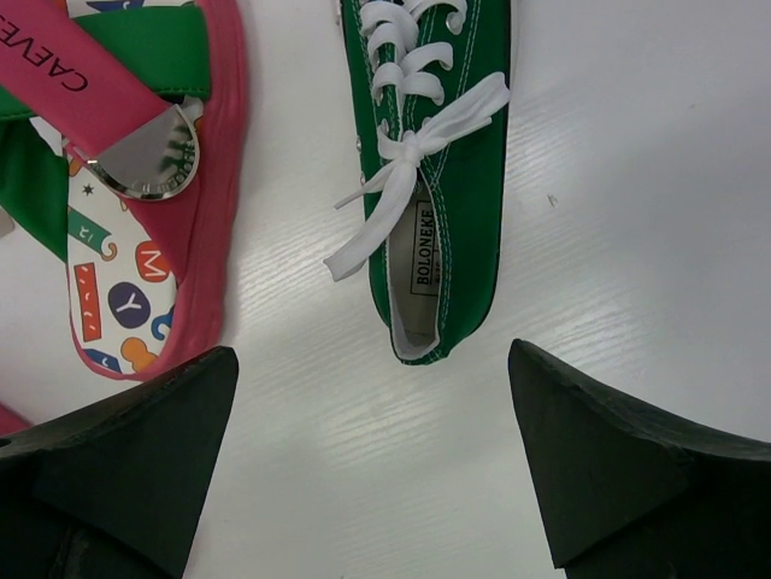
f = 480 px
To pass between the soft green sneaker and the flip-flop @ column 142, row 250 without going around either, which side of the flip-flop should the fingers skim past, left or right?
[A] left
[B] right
[B]
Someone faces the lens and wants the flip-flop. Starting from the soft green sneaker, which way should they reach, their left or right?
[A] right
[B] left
[A]
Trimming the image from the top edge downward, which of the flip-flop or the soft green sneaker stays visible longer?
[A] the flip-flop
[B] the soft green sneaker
[A]
